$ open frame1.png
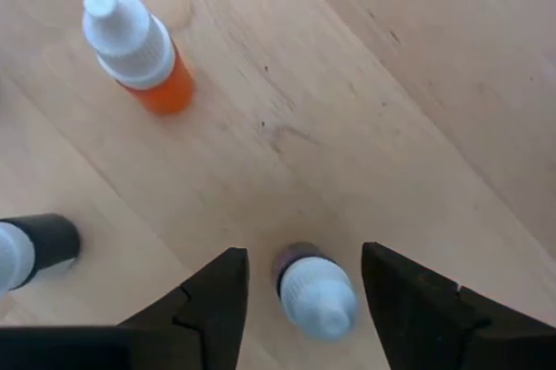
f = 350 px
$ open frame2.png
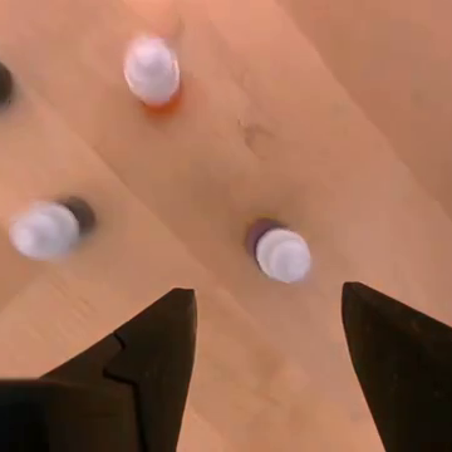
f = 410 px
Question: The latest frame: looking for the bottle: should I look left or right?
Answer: left

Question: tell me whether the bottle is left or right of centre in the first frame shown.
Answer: left

